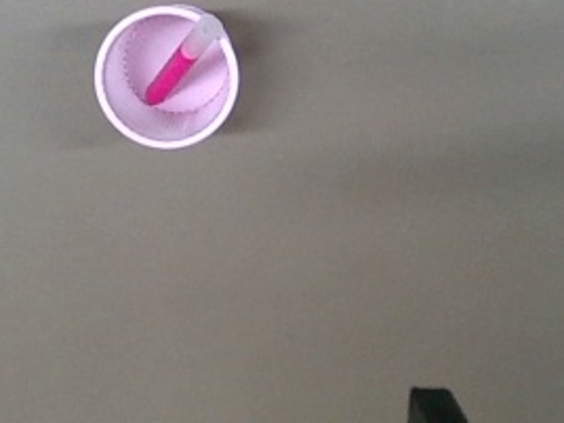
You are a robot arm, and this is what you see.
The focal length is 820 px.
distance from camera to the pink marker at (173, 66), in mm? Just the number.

532

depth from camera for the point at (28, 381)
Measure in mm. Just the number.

663

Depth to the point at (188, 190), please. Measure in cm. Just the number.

62.3

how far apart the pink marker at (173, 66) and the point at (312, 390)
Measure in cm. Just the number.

29.5

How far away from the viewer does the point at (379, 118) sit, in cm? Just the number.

61.4

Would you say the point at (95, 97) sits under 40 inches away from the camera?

yes

